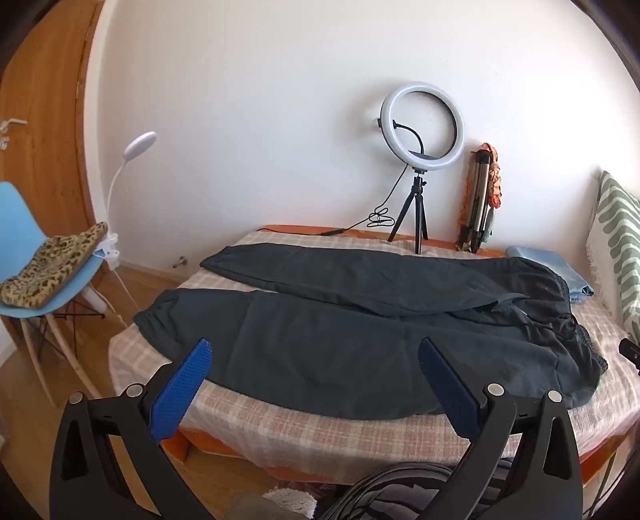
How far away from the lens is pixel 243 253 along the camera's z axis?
1.931ft

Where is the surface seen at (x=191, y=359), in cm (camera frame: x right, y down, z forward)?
(-5.0, 3.8, 8.5)

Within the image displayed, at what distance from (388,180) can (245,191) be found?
0.487 meters

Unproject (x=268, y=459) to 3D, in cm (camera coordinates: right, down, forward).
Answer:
(-6.3, 25.6, 24.7)

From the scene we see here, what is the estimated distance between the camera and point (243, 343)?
1.089 ft

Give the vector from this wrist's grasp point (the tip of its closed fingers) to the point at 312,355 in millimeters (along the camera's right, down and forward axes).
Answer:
(-5, 85, 184)

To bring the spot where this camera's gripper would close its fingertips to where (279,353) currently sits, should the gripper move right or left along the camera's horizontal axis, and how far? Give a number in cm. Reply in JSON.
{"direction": "left", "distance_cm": 4.9}

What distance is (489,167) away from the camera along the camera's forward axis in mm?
510

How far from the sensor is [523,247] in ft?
1.895

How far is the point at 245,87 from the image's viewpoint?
2.092 feet

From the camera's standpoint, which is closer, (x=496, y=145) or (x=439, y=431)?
(x=439, y=431)

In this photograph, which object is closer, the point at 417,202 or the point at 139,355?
the point at 139,355

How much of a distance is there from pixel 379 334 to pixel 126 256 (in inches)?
63.99

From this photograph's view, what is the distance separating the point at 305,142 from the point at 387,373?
66.6 cm

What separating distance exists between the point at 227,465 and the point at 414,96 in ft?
3.758

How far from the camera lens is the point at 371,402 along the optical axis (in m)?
0.246

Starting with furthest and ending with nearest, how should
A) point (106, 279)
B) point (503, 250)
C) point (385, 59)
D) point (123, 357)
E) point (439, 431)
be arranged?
point (106, 279) → point (503, 250) → point (385, 59) → point (123, 357) → point (439, 431)

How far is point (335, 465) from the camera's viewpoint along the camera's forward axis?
0.209m

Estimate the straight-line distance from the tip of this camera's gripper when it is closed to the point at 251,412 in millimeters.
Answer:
191

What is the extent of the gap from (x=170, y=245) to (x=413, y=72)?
48.70 inches

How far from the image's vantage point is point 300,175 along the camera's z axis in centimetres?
74.5

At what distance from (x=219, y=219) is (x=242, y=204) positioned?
0.139 metres

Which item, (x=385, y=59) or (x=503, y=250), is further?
(x=503, y=250)

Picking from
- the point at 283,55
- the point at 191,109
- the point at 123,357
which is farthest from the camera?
the point at 191,109

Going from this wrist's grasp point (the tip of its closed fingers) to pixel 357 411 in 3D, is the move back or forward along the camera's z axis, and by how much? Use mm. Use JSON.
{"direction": "forward", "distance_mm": 107}

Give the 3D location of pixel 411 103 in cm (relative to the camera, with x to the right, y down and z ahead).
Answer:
(26.3, -44.6, 53.5)

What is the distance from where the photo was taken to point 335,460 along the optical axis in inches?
8.08
